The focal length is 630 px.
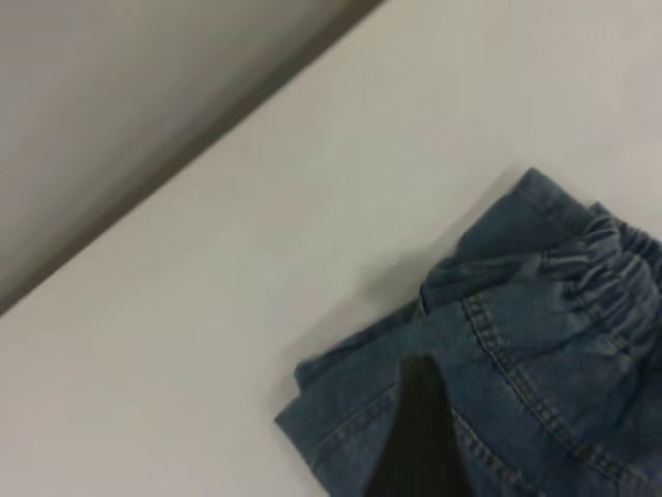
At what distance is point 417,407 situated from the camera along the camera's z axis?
0.338 feet

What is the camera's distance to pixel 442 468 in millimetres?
87

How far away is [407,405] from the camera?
0.342 feet

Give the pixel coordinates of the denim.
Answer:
[516,414]

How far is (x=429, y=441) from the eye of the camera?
0.307ft

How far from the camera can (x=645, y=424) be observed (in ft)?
1.06

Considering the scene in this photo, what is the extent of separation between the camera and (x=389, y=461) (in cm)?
8.9
